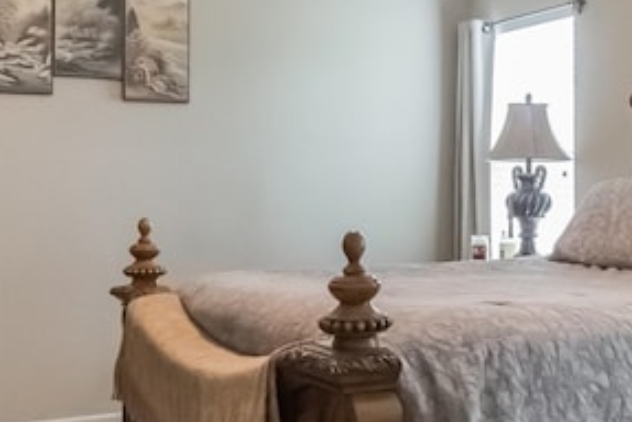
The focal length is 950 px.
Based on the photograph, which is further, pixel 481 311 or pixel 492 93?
pixel 492 93

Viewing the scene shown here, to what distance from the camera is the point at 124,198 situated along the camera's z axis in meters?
4.85

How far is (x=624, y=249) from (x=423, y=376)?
5.77 feet

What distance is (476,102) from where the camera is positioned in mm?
5384

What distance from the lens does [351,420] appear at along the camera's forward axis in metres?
1.78

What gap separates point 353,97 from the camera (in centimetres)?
535

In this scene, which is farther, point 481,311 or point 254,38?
point 254,38

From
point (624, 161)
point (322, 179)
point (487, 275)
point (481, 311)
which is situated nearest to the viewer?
point (481, 311)

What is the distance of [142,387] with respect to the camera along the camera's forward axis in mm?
2803

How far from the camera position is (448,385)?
1897 mm

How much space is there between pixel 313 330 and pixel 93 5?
3.13m

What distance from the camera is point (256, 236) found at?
202 inches

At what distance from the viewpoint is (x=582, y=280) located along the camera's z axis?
312cm

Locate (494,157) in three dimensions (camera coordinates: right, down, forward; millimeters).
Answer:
(873, -264, 4596)

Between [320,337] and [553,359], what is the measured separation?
50 centimetres

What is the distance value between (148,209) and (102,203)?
0.74 ft

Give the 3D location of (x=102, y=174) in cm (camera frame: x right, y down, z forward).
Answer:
(-103, -18, 481)

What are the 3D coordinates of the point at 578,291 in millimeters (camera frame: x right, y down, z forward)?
(760, 234, 2710)

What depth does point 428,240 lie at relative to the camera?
18.2 ft

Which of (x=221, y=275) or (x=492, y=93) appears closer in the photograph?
(x=221, y=275)

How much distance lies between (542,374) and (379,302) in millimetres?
529

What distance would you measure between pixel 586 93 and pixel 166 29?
215 centimetres

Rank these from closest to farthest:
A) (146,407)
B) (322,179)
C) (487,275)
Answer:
(146,407), (487,275), (322,179)
